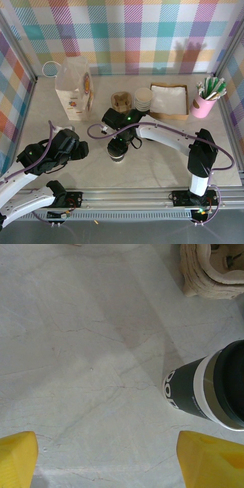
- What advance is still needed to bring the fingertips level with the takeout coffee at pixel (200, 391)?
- Around 103mm.
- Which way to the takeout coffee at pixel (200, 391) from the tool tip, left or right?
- Right.
